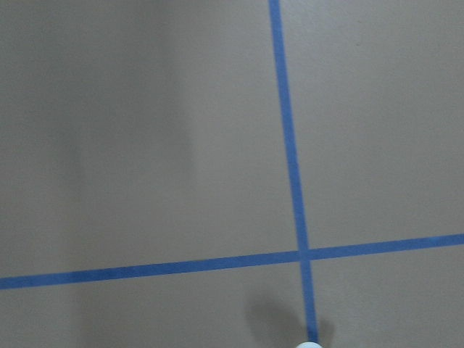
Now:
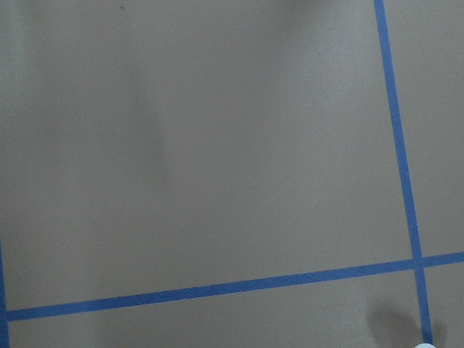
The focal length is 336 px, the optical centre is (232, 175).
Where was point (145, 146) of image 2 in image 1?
[65, 135]
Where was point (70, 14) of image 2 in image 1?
out of view
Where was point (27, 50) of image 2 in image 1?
out of view
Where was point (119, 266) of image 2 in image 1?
[36, 261]
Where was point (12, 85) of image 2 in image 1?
out of view
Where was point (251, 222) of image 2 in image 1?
[179, 217]
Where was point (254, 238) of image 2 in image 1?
[181, 234]
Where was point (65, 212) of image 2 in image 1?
out of view
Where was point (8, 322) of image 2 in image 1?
out of view
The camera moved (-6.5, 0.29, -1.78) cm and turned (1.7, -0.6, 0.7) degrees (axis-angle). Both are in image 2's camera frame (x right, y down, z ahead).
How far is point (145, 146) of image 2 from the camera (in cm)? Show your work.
Match in image 1: (65, 135)
Lens distortion: small
With the camera's turn undone = (65, 135) rotated by (-1.7, 0.6, -0.7) degrees = (69, 147)
Shift in x = 69 − 145 = -76 px
Pixels from centre = 69 − 232 = -163 px
Depth = (focal length × move right − pixels from centre × move ahead) ÷ shift = (336 × (-6.5) − (-163) × (-1.78)) ÷ (-76) = (-2184 − 290.14) ÷ (-76) = -2474.14 ÷ (-76) = 32.6 cm
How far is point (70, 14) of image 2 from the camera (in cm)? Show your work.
Match in image 1: out of view, so can't triangulate
Depth ≈ 33.0 cm
